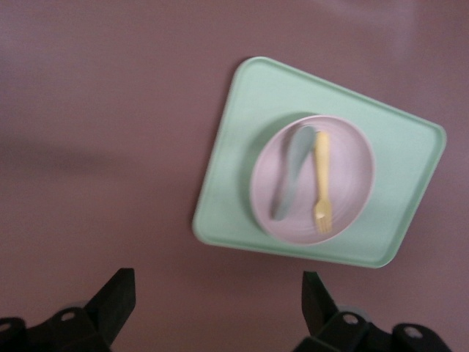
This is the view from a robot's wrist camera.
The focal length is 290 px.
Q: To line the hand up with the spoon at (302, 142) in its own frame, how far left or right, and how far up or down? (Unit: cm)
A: right 10.1 cm and up 9.2 cm
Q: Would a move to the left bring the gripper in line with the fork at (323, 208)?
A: no
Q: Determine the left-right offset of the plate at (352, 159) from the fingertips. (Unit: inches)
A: right 7.3 in
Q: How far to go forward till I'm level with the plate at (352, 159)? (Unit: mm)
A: 273 mm
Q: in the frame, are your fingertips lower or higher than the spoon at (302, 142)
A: lower
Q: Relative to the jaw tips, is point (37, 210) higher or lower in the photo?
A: higher
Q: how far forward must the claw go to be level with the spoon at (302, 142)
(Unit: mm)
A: 241 mm
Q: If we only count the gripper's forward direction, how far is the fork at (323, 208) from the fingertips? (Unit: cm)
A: 27.4 cm
